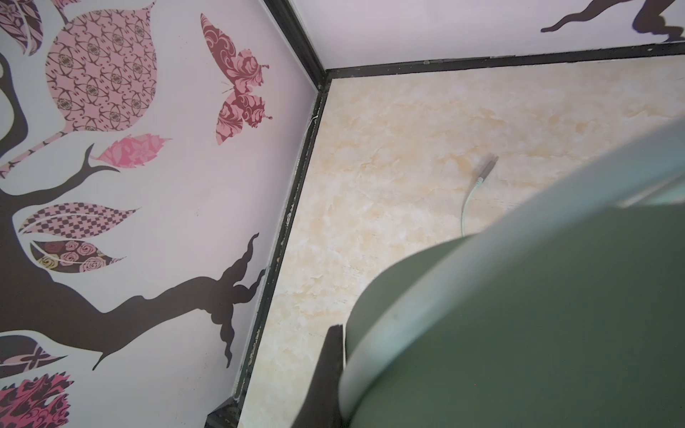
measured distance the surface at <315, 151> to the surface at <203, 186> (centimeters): 23.5
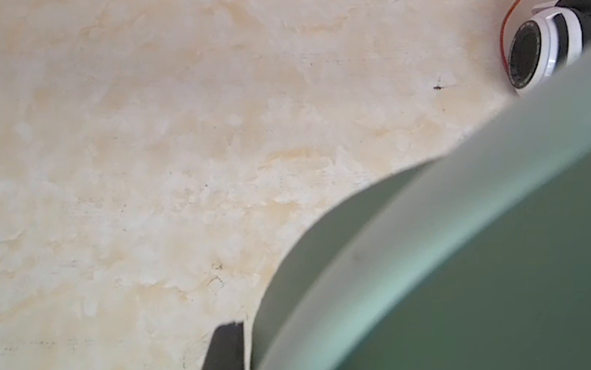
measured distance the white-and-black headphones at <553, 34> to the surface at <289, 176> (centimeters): 28.5
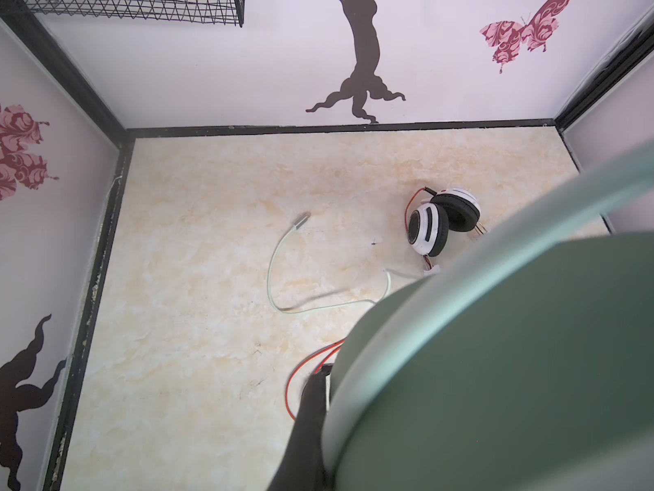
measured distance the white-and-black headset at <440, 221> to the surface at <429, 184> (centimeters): 17.7
